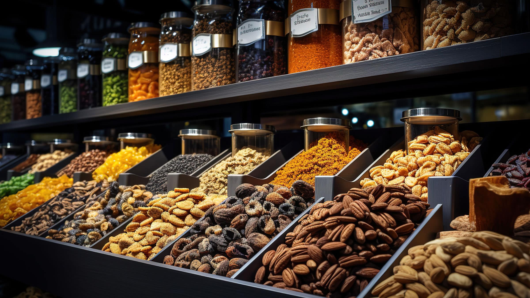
[request] Can you measure the point at (137,37) to the pile of seed at (175,167)? No need to be exact. Spell it out.
[reply] forty-two centimetres
[request] Estimate the camera's range to the pile of pecan at (343,242). No need to be exact. Spell it out.
[reply] ninety-one centimetres
[request] Distance from camera to the turmeric powder pile at (319,160): does it exceed 50 centimetres? Answer yes or no.
[reply] yes
